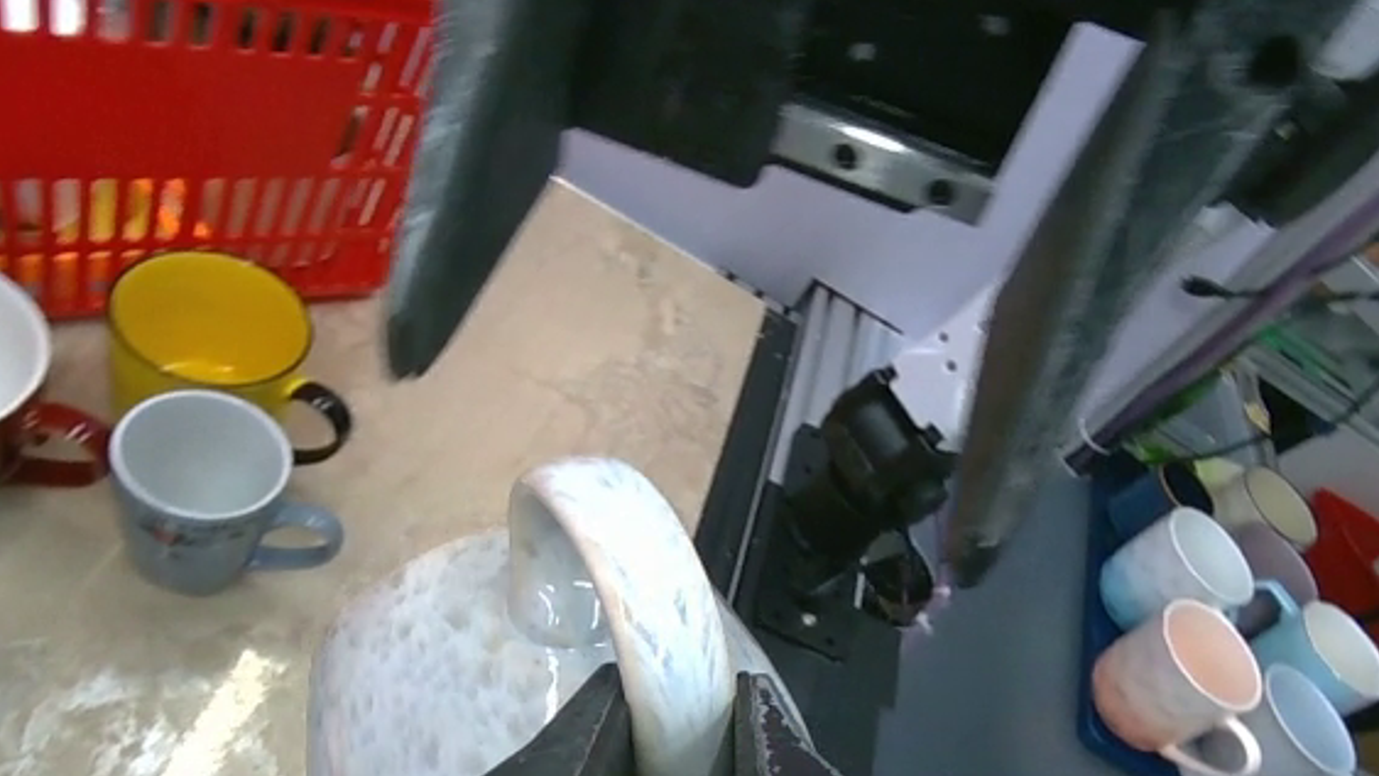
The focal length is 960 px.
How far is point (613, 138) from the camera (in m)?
0.18
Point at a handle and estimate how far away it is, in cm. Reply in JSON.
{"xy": [295, 515], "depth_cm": 43.6}
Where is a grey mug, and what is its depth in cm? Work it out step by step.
Location: (202, 461)
Edges: (194, 390), (243, 575)
Size in the image = √((243 − 194)² + (575 − 390)²) = 191 px
Physical size ≈ 8.9 cm
Distance from the camera = focal length × physical size / size in the image = 960 × 8.9 / 191 = 44.7 cm
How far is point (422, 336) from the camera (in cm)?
13.3
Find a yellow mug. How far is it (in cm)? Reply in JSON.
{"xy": [202, 319], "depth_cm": 49.9}
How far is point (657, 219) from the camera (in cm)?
85.5
